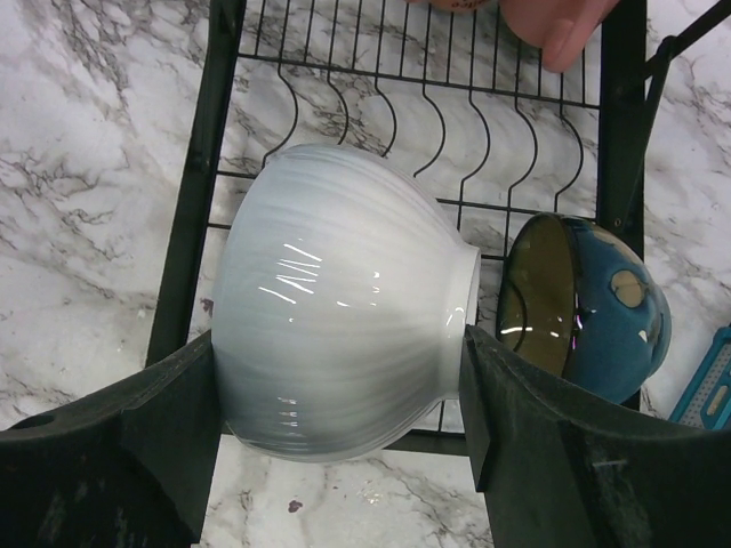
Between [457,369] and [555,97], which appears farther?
[555,97]

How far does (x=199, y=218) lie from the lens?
0.286 metres

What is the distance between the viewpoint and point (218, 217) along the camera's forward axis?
12.89 inches

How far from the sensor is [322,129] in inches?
13.52

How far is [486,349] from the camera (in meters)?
0.117

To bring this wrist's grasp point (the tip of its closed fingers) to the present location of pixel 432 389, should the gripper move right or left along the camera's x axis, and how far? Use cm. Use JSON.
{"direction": "right", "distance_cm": 2.5}

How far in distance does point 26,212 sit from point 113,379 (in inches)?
5.35

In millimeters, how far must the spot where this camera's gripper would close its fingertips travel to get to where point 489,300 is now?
211

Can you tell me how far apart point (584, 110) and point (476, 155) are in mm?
102

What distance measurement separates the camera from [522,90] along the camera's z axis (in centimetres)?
36.0

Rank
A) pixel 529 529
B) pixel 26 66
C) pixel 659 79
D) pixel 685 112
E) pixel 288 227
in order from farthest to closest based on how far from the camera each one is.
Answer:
pixel 685 112 > pixel 26 66 > pixel 659 79 > pixel 288 227 > pixel 529 529

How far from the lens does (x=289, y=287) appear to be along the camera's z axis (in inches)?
4.67

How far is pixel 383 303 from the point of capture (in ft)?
0.401

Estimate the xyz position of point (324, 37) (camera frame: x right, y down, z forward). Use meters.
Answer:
(-0.035, -0.191, 0.354)

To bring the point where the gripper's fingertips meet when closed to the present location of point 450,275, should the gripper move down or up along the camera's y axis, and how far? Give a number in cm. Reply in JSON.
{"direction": "up", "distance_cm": 2.0}

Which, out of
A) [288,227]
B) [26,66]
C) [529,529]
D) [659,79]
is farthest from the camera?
[26,66]

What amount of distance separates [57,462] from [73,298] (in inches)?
11.87

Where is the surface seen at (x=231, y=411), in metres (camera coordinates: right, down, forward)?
(-0.039, 0.038, 0.127)

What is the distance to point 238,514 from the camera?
0.303 m

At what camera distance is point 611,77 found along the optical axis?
323 millimetres

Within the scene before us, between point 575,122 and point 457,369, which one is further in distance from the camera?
point 575,122

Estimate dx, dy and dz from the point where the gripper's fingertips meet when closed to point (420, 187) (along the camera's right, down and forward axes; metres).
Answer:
(0.023, -0.050, 0.003)

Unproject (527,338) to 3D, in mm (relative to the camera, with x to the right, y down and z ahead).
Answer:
(109, 42, 308)

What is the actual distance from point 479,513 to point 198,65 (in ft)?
1.288

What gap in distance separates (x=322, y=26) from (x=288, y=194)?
0.948 ft

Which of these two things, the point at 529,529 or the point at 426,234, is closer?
the point at 529,529

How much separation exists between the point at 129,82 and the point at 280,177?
0.283 meters
